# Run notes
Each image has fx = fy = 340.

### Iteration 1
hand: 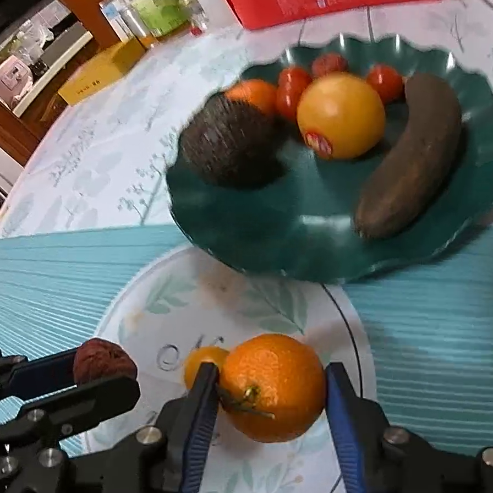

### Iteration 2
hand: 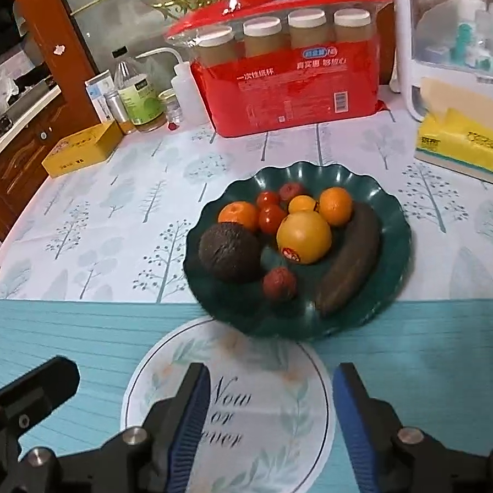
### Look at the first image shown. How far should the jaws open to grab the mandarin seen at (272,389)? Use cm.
3.6 cm.

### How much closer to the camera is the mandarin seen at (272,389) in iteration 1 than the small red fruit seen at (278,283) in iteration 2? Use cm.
20.3 cm.

